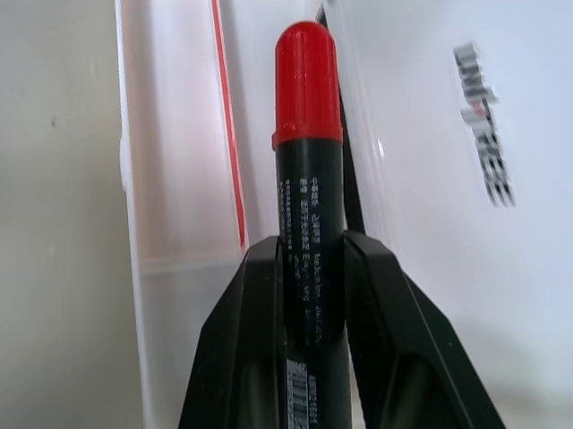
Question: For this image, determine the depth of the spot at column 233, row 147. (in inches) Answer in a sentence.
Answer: The spot at column 233, row 147 is at a depth of 6.0 inches.

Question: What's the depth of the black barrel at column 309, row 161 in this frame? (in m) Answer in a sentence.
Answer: The camera sees the black barrel at column 309, row 161 at a depth of 0.089 meters.

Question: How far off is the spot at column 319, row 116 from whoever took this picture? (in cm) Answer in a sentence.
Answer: The camera is separated from the spot at column 319, row 116 by 9.1 centimeters.

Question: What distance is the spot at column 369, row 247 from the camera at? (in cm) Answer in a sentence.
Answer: The estimated depth of the spot at column 369, row 247 from the camera is 8.3 centimeters.

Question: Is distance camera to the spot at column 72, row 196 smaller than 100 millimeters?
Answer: nope

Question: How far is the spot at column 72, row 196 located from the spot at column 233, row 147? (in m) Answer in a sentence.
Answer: The distance of the spot at column 72, row 196 from the spot at column 233, row 147 is about 0.066 meters.

